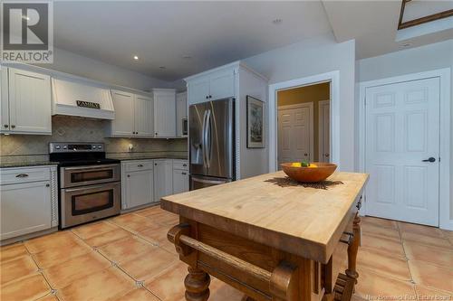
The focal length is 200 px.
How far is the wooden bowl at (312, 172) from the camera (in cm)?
113.9
